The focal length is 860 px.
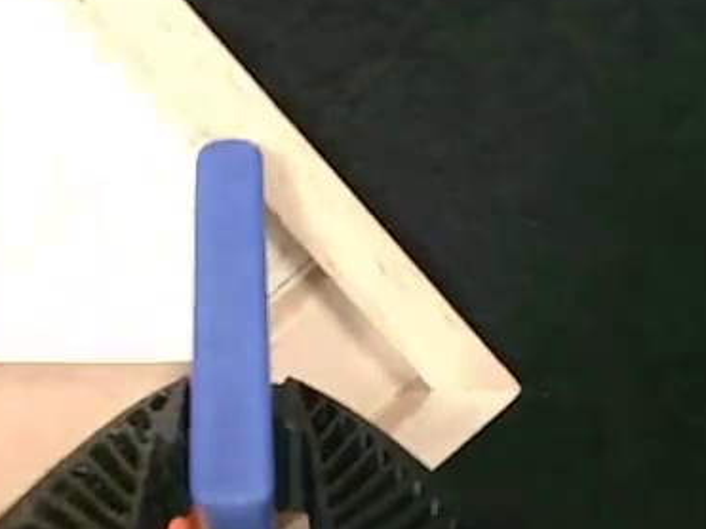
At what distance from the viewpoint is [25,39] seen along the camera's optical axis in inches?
4.76

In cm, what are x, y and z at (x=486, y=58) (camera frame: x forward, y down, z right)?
(13.6, -3.2, 2.0)

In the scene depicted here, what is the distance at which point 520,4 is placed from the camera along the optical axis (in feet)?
0.445

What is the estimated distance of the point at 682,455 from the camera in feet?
0.521

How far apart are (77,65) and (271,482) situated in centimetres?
6.5

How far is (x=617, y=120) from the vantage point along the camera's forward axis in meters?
0.143

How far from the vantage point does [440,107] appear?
0.445 ft

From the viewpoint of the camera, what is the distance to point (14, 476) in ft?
0.432

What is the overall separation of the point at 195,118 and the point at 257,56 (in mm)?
13

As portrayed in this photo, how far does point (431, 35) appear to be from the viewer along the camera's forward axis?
0.438 feet

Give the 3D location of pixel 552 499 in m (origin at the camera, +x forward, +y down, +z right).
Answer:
(0.156, 0.042, 0.036)

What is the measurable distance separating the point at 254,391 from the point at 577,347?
0.212 ft

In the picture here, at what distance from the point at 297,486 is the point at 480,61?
2.75 inches

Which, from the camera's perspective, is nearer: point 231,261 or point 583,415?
point 231,261

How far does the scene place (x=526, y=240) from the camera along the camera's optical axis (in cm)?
14.3

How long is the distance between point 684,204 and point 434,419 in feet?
0.180

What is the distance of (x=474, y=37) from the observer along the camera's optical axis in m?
0.135

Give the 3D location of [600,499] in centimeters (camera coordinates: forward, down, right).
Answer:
(15.8, 4.2, 4.4)

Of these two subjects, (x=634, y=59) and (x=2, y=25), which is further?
(x=634, y=59)

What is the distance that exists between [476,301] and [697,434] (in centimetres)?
5.0
